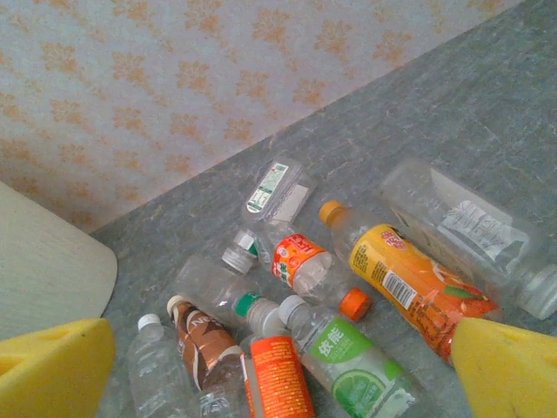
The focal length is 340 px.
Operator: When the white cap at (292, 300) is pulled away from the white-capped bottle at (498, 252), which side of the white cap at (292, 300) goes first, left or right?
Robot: left
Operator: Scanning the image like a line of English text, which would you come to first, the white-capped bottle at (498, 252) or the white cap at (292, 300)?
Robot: the white cap
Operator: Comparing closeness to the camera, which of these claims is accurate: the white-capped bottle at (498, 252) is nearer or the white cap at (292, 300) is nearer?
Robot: the white-capped bottle is nearer
